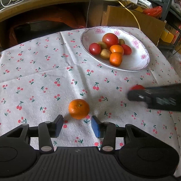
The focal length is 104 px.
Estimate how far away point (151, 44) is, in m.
0.29
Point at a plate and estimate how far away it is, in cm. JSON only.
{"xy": [140, 64], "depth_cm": 21.2}
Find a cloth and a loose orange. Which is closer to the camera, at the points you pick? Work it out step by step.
Cloth: at (36, 77), depth ≈ 20.2 cm
Loose orange: at (79, 109), depth ≈ 15.2 cm
Comparison: 15.2 < 20.2
Closer to the camera: loose orange
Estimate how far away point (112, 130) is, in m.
0.08
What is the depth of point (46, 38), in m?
0.27
